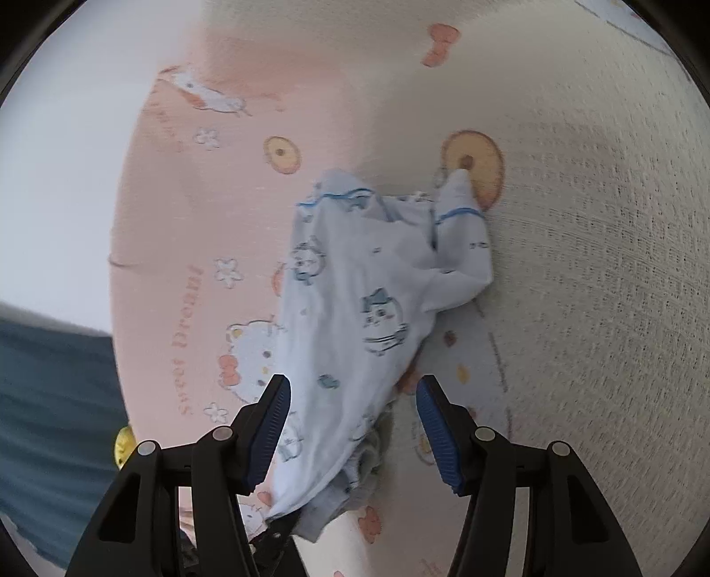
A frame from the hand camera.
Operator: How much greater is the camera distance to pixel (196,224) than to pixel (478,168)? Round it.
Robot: Approximately 0.33 m.
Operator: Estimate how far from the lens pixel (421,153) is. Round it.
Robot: Roughly 0.19 m.
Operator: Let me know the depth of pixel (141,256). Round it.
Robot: Roughly 0.44 m.
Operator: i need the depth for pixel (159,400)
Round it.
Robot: 0.51 m.
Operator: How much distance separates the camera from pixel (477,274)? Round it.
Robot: The depth is 0.13 m.
